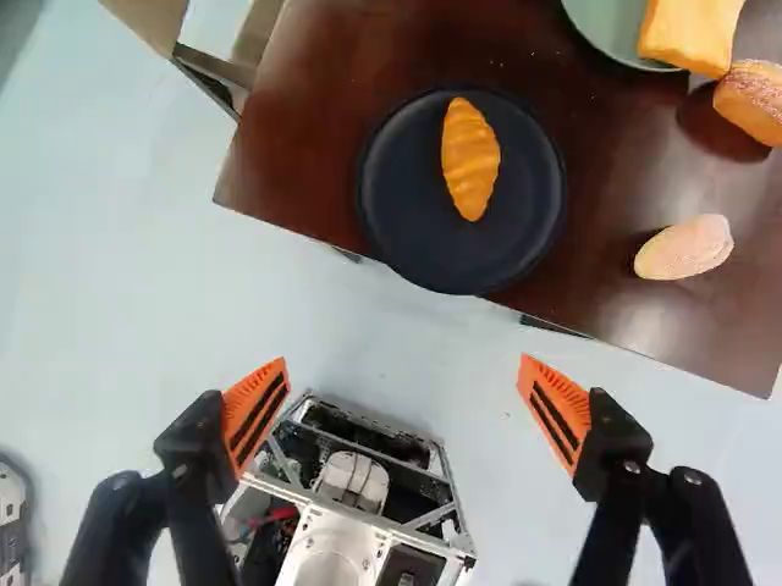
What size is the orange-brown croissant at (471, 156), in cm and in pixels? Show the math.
True span: about 12.7 cm
Endpoints: (471, 104), (471, 220)
Span in pixels = 220 - 104 = 116 px
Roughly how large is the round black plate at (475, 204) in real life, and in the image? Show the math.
True span: about 24.7 cm
Endpoints: (387, 117), (533, 262)
Span in pixels = sqrt((533 - 387)^2 + (262 - 117)^2) = 206 px
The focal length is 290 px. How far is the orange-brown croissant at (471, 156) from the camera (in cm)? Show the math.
Distance = focal length * true span / span in pixels = 290 * 12.7 / 116 = 31.8 cm
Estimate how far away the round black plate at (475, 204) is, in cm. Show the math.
Distance = focal length * true span / span in pixels = 290 * 24.7 / 206 = 34.8 cm
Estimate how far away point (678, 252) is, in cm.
32.5
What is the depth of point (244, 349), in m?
1.09
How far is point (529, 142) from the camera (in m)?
0.35
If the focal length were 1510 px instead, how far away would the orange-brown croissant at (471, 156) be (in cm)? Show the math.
Distance = focal length * true span / span in pixels = 1510 * 12.7 / 116 = 165.3 cm
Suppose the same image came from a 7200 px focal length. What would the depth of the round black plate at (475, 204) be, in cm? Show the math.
Distance = focal length * true span / span in pixels = 7200 * 24.7 / 206 = 863.3 cm
